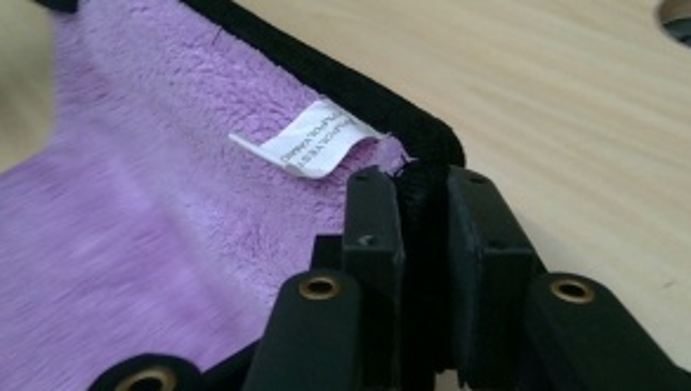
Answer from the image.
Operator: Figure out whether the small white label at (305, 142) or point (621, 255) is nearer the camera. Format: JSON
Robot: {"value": "small white label at (305, 142)"}
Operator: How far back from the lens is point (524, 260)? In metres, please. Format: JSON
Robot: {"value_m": 0.069}
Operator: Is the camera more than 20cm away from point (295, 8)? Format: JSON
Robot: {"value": true}
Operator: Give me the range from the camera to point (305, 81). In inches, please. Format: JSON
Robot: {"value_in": 4.4}
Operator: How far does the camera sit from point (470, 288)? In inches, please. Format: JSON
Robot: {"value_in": 2.9}
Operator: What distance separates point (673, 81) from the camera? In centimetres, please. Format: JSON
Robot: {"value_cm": 19.5}
